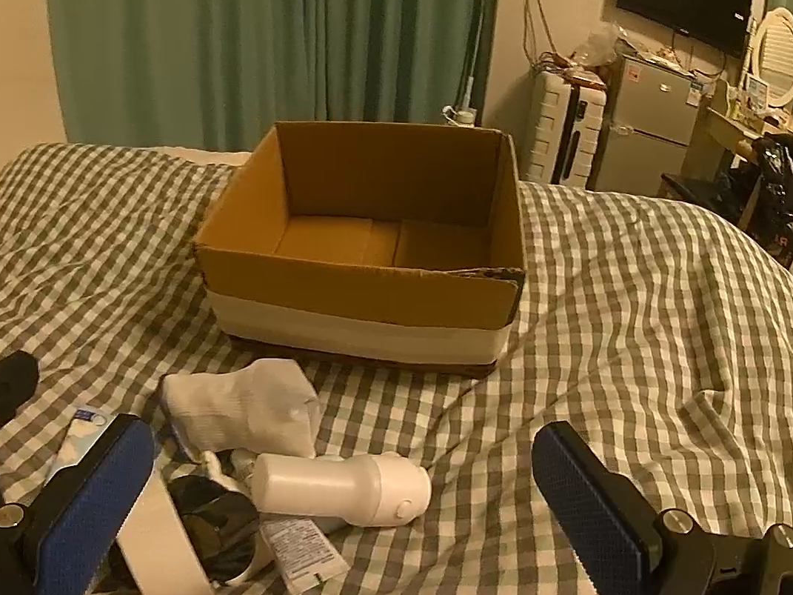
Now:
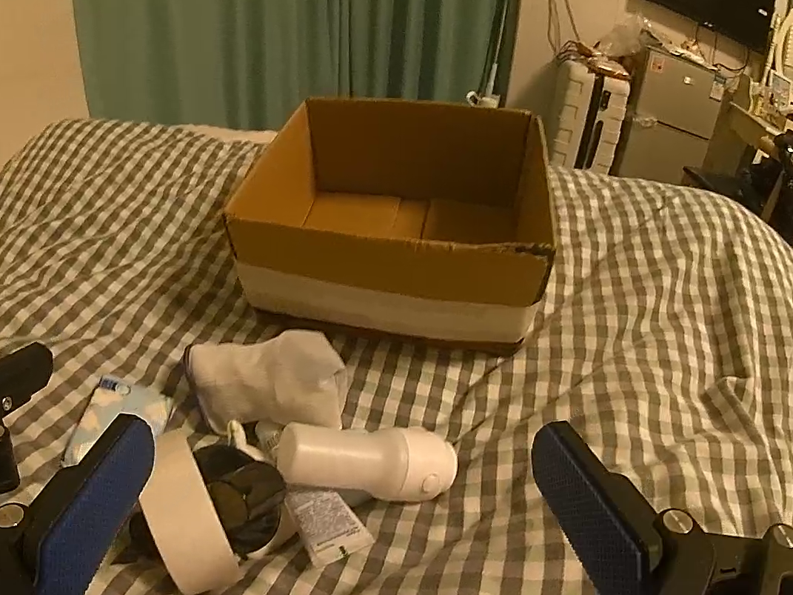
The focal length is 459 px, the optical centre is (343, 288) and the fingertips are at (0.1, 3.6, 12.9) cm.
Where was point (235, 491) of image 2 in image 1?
[209, 523]
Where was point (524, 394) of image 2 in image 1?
[498, 416]
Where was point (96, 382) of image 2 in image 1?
[73, 413]
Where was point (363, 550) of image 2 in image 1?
[339, 576]
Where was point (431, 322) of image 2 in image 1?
[404, 347]
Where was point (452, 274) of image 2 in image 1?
[423, 300]
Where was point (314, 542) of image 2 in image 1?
[289, 570]
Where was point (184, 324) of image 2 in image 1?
[159, 352]
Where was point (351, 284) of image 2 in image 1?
[322, 312]
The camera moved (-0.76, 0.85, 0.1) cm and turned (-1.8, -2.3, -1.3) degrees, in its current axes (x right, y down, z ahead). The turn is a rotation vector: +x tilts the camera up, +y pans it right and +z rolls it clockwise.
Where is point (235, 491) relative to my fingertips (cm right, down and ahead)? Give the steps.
Match in image 1: (209, 523)
Lens distortion: too large to triangulate
Estimated depth ~ 18.8 cm
Right of the camera ~ -4.9 cm
Down from the camera ~ 9.1 cm
Offset = (right, down, depth) - fingertips = (-4.9, 9.1, 18.8) - (0.1, 3.6, 12.9) = (-5.0, 5.5, 5.9) cm
Would closing now pinch that exact spot? no
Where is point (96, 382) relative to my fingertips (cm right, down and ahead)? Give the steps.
Match in image 1: (73, 413)
Lens distortion: too large to triangulate
Estimated depth ~ 28.2 cm
Right of the camera ~ -17.3 cm
Down from the camera ~ 6.6 cm
Offset = (right, down, depth) - fingertips = (-17.3, 6.6, 28.2) - (0.1, 3.6, 12.9) = (-17.4, 3.0, 15.3) cm
Would closing now pinch that exact spot? no
